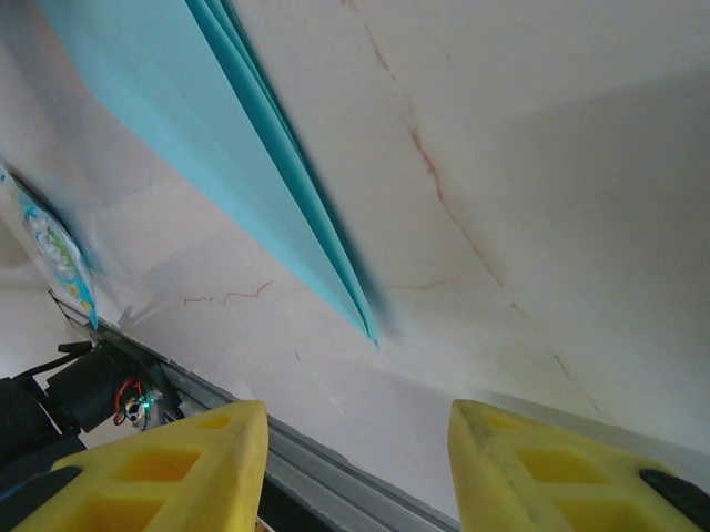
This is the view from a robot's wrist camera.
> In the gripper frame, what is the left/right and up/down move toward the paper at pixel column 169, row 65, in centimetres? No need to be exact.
left by 5 / up by 7
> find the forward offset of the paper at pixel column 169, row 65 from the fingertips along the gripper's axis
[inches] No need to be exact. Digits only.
2
